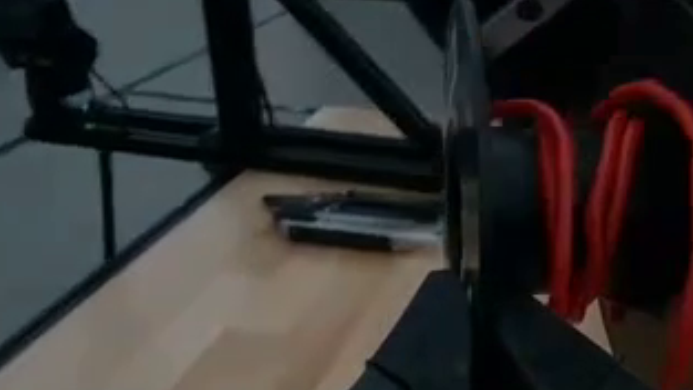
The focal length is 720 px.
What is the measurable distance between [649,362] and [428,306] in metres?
0.056

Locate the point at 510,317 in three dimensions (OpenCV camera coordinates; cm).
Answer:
(2.0, 1.5, 8.6)

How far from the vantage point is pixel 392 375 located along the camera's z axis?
71 millimetres

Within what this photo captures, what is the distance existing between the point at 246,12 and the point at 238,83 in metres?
0.069

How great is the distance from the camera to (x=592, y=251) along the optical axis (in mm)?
122

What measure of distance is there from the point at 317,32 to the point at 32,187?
2.145 m

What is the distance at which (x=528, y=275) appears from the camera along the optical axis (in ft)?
0.396

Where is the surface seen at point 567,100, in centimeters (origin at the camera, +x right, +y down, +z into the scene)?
(6.3, -2.7, 19.9)

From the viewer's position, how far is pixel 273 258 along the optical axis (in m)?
0.574

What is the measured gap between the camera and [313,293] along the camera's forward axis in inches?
20.74

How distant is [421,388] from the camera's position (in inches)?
2.69

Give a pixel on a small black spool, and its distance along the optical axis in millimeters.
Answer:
(596, 202), 124 millimeters

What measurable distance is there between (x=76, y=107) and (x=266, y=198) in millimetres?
300

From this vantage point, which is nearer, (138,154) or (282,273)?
(282,273)

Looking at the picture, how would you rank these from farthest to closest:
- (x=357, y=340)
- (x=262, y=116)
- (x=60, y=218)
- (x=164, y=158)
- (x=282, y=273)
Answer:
(x=60, y=218)
(x=164, y=158)
(x=262, y=116)
(x=282, y=273)
(x=357, y=340)

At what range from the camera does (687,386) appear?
112 millimetres

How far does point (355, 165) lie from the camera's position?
2.241 feet

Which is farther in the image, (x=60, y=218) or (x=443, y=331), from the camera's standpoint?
(x=60, y=218)
